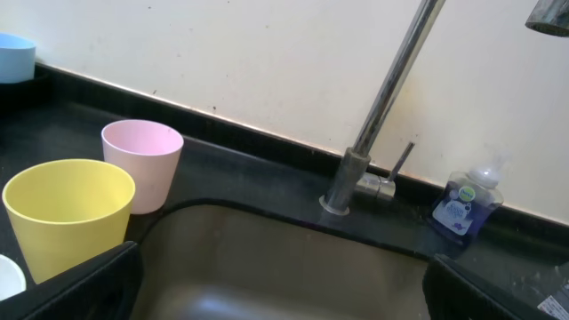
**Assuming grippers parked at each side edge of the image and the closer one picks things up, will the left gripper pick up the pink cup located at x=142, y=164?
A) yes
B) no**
A) yes

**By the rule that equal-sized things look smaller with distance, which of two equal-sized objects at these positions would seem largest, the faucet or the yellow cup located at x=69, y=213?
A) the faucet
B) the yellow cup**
B) the yellow cup

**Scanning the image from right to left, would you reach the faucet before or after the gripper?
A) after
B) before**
B) before

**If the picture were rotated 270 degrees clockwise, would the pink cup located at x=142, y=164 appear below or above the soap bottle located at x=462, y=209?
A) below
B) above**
A) below

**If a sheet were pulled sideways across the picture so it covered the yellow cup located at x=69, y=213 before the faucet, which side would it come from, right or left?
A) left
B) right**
A) left

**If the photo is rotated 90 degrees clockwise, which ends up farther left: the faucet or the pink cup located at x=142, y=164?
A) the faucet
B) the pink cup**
B) the pink cup

